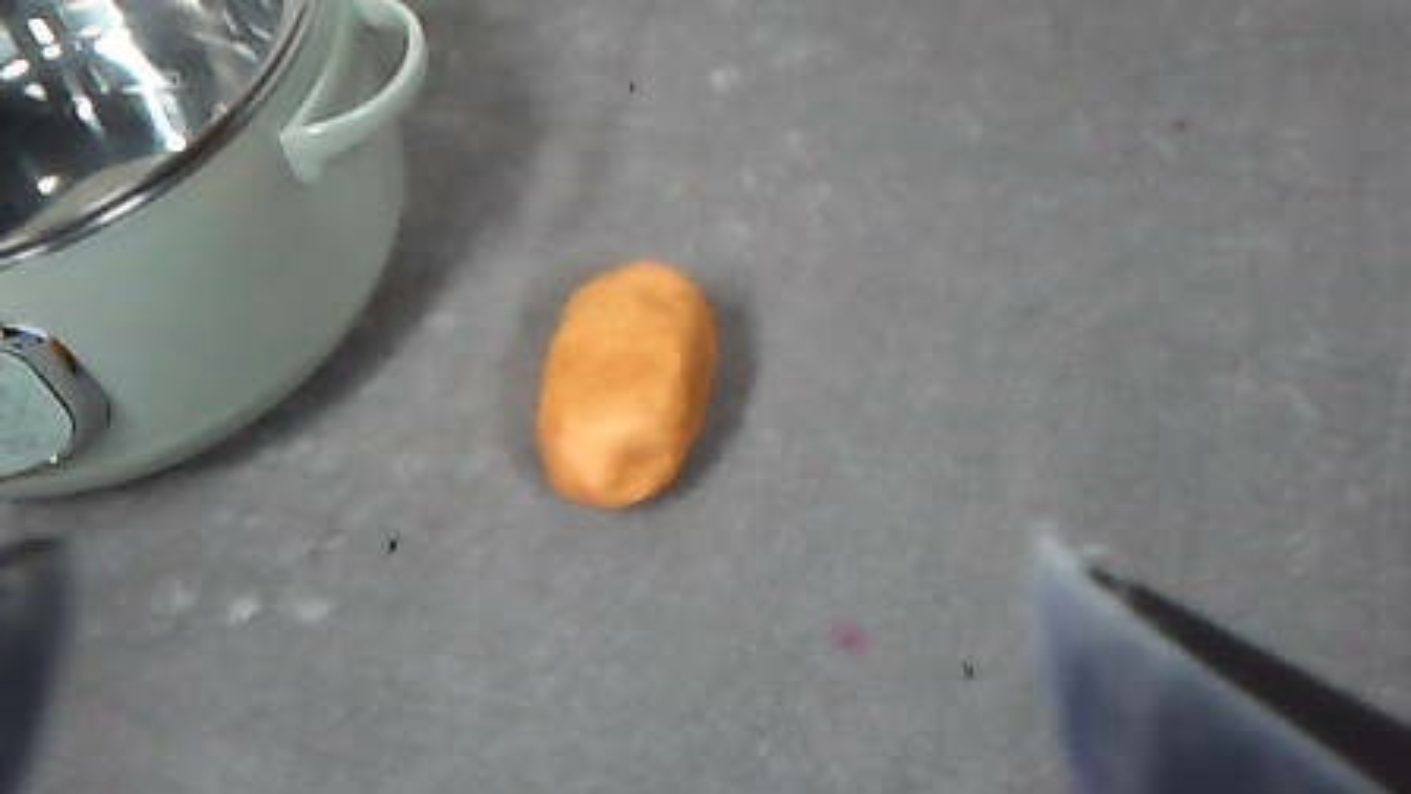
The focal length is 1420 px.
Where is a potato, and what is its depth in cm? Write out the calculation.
Position in the image: (628, 373)
Edge pixels: (606, 505), (646, 262)
Span in pixels = sqrt((646 - 606)^2 + (505 - 262)^2) = 246 px
Real span: about 8.5 cm
Distance from the camera = focal length * real span / span in pixels = 1420 * 8.5 / 246 = 49.1 cm
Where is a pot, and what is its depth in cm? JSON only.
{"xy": [11, 152], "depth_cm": 58.3}
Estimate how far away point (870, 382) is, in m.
0.506
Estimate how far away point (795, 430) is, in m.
0.499
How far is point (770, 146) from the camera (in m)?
0.584
